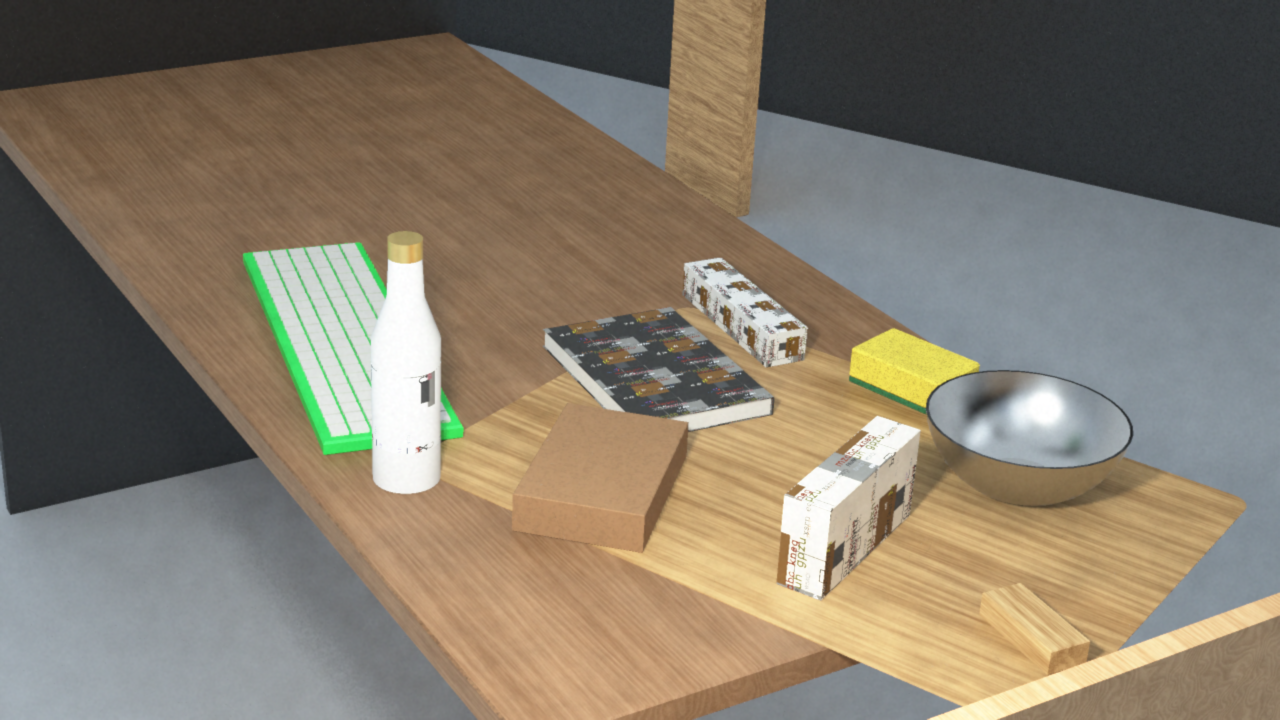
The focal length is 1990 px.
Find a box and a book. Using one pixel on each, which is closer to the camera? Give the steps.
Box: pixel (601, 477), depth ≈ 171.5 cm
Book: pixel (657, 369), depth ≈ 194.0 cm
Depths: 171.5 < 194.0
Answer: box
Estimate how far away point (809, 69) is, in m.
4.47
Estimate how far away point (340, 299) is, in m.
2.05
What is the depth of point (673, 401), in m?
1.88
